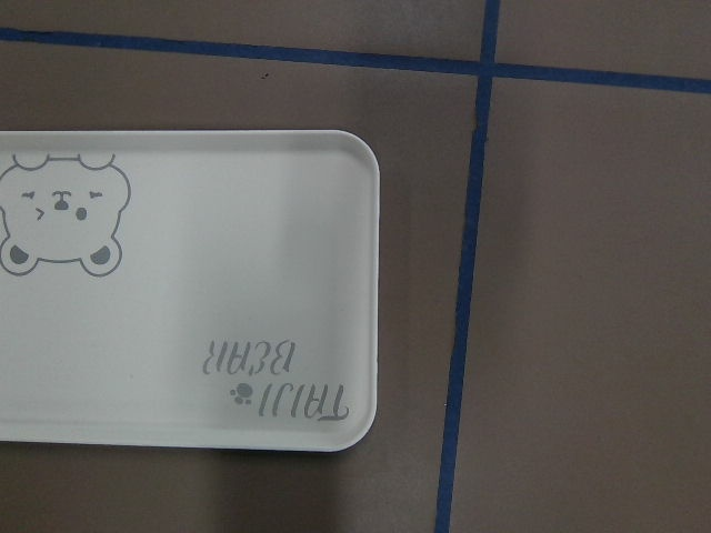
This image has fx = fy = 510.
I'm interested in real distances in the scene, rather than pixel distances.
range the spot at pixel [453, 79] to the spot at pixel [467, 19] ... 1.8 in
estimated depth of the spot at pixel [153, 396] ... 14.5 in
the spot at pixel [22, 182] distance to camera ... 14.9 in
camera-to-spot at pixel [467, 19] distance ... 14.7 in
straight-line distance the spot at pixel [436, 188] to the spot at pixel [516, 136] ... 2.7 in
